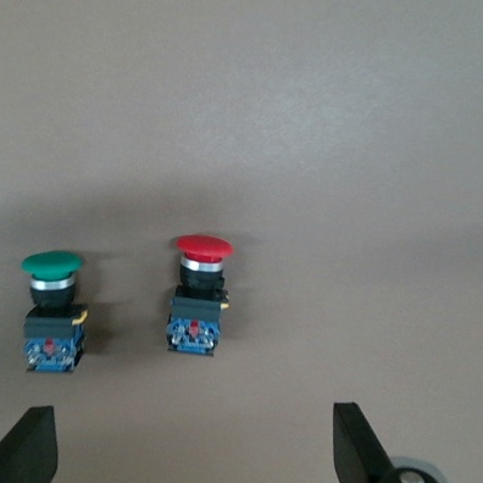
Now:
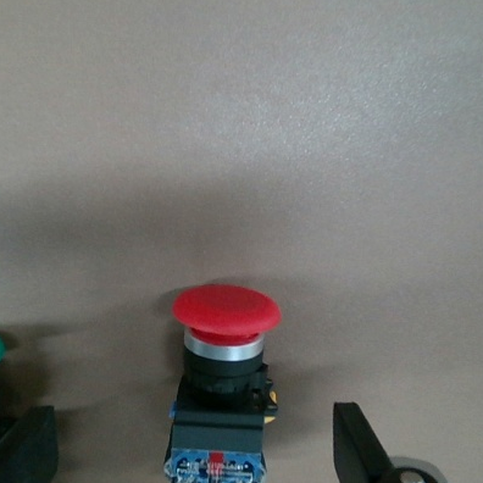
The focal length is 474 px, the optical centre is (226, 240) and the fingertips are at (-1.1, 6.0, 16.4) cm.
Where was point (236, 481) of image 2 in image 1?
[204, 338]
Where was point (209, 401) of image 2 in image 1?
[192, 293]
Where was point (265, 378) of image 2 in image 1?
[223, 285]
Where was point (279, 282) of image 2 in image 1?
[234, 235]
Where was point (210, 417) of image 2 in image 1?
[192, 302]
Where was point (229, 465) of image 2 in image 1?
[201, 328]
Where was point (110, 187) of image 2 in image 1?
[143, 179]
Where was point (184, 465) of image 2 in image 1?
[177, 327]
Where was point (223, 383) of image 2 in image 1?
[200, 283]
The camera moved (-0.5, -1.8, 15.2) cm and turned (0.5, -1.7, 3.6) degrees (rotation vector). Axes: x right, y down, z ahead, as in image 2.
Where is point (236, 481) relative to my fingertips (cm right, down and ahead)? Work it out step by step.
In image 1: (204, 338)
Lens distortion: small
Corrected for the turn = (204, 338) rotated by (-0.5, 1.7, -3.6) degrees = (224, 343)
Disparity in y = 343 - 481 = -138 px
Pixels from centre = 343 - 240 = 103 px
Depth = (focal length * move down - pixels from centre * move ahead) / disparity = (474 * (-1.8) - 103 * 15.2) / (-138) = (-853.2 - 1565.6) / (-138) = -2418.8 / (-138) = 17.5 cm
Right of the camera = (x - centre x) * depth / focal length = (236 - 226) * 17.5 / 474 = 0.4 cm
Down from the camera = (y - centre y) * depth / focal length = (481 - 240) * 17.5 / 474 = 8.9 cm
From the fingertips = (right, down, depth) - fingertips = (0.4, 8.9, 17.5) - (-1.1, 6.0, 16.4) = (1.5, 2.9, 1.1) cm
Would the fingertips close on that exact spot? no
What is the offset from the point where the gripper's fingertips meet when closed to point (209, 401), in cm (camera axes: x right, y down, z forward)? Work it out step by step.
In image 1: (192, 293)
Lens distortion: small
Corrected for the turn = (192, 293) rotated by (-0.5, 1.7, -3.6) degrees = (210, 299)
Disparity in y = 299 - 401 = -102 px
Pixels from centre = 299 - 240 = 59 px
Depth = (focal length * move down - pixels from centre * move ahead) / disparity = (474 * (-1.8) - 59 * 15.2) / (-102) = (-853.2 - 896.8) / (-102) = -1750 / (-102) = 17.2 cm
Right of the camera = (x - centre x) * depth / focal length = (209 - 226) * 17.2 / 474 = -0.6 cm
Down from the camera = (y - centre y) * depth / focal length = (401 - 240) * 17.2 / 474 = 5.8 cm
From the fingertips = (right, down, depth) - fingertips = (-0.6, 5.8, 17.2) - (-1.1, 6.0, 16.4) = (0.5, -0.2, 0.8) cm
Would the fingertips close on that exact spot? maybe
